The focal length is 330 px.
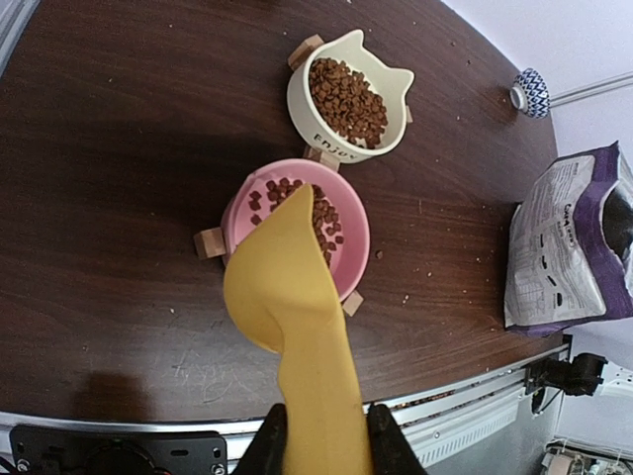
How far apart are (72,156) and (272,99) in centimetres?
20.1

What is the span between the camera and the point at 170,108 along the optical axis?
0.859ft

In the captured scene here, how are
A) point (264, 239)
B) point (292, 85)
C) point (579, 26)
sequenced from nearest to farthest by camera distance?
1. point (264, 239)
2. point (292, 85)
3. point (579, 26)

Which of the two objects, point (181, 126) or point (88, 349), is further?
point (181, 126)

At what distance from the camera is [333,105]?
1.019 feet

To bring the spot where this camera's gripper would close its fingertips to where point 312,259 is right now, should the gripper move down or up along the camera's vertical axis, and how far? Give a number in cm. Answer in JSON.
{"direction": "up", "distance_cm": 4.9}

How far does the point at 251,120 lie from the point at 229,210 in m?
0.12

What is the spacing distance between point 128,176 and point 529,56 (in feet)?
3.02

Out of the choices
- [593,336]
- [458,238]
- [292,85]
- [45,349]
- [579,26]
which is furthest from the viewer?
[593,336]

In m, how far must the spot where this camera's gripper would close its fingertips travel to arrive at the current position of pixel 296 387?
0.02

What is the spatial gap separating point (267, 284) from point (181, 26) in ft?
1.00

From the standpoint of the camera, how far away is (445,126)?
46.7cm

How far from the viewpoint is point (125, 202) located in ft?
0.79

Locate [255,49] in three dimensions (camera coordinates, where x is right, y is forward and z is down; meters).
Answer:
(-0.074, 0.308, -0.211)

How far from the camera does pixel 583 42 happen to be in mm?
542

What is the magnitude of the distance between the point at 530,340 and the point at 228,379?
2.004 ft

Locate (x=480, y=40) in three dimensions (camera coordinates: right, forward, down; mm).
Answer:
(342, 583, -458)

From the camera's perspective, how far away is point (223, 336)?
277 mm

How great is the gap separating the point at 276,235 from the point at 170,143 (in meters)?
0.20

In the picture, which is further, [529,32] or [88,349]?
[529,32]

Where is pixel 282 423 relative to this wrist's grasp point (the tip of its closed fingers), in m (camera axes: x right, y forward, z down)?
(-0.012, -0.014, -0.007)

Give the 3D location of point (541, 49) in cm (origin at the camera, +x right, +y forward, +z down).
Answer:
(54.8, 61.9, -50.1)

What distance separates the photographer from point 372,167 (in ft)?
1.24

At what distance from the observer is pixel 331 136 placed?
11.34 inches

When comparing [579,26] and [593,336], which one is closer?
[579,26]

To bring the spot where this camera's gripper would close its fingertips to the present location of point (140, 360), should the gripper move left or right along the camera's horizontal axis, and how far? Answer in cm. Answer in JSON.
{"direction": "left", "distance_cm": 15.4}

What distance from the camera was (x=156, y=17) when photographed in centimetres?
25.1
